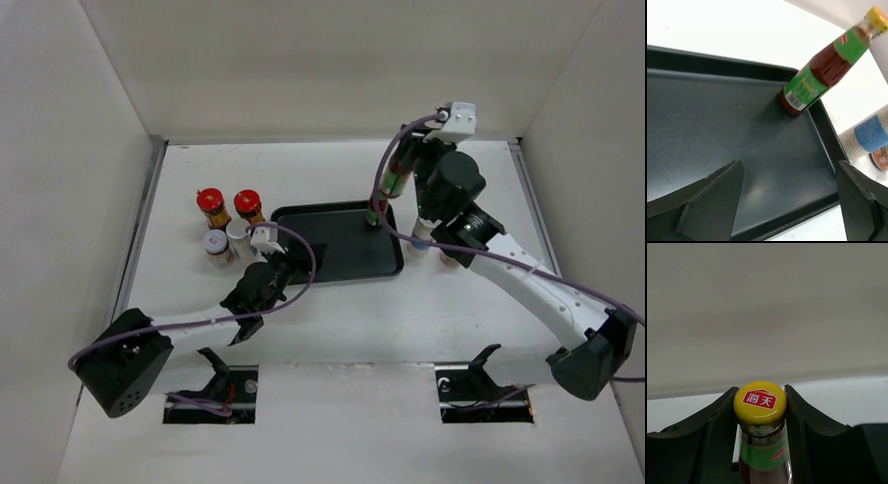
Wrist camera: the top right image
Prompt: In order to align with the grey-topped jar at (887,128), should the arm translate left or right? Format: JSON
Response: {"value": "right"}

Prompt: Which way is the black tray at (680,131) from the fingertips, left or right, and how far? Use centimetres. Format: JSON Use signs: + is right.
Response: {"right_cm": -12.5}

